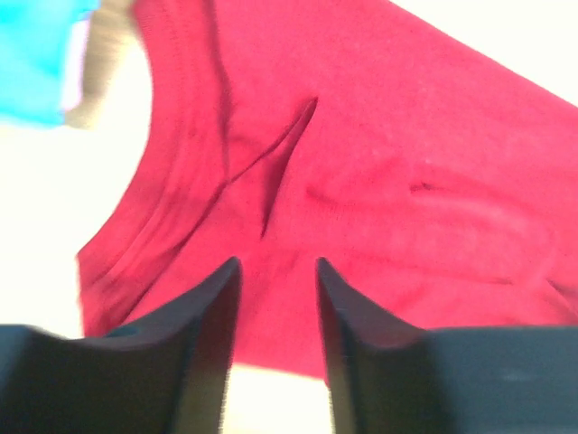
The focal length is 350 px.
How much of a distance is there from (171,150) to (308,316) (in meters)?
0.137

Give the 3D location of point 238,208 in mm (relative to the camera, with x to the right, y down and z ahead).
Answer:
(-32, -8, 214)

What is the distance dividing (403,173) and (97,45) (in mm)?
192

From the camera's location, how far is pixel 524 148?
25.2 cm

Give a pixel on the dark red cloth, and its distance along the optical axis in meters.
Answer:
[379,181], 0.232 meters

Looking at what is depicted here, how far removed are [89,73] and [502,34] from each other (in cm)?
25.2

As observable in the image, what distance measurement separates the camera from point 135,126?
194 millimetres

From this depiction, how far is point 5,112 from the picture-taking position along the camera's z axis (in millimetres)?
141

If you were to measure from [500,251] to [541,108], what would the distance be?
0.347 ft

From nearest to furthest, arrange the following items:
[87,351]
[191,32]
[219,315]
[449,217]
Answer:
[87,351], [219,315], [191,32], [449,217]

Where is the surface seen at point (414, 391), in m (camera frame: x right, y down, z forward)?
(0.012, 0.017, 0.035)

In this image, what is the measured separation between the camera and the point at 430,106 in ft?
0.751

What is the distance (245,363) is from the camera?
0.789 feet

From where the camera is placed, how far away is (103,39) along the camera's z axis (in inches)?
7.15

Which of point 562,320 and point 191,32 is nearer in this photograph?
point 191,32

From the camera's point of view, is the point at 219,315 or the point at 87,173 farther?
the point at 87,173

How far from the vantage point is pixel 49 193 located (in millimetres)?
192

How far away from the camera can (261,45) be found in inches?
7.82
